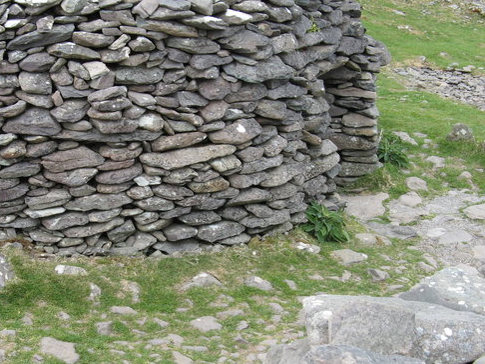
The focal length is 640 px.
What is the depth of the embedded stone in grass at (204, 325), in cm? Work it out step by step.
Endpoints: (192, 326), (218, 322)
Real size ≈ 31.9 cm
Apparent size = √((218 - 192)² + (326 - 322)²) = 26 px
Depth = focal length × real size / apparent size = 640 × 31.9 / 26 = 785.2 cm
